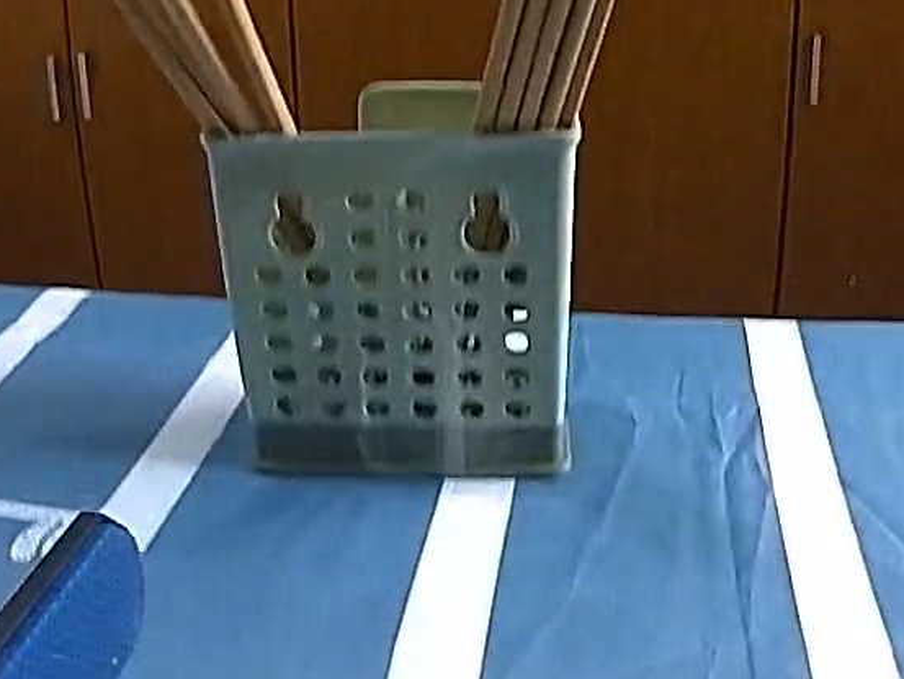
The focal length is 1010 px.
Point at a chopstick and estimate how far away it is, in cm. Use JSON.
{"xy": [260, 80], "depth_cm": 32.9}
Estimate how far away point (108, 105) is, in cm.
149.6
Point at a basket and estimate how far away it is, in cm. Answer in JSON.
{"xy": [398, 259], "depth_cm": 35.9}
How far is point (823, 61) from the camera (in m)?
1.493
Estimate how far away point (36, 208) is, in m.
1.558
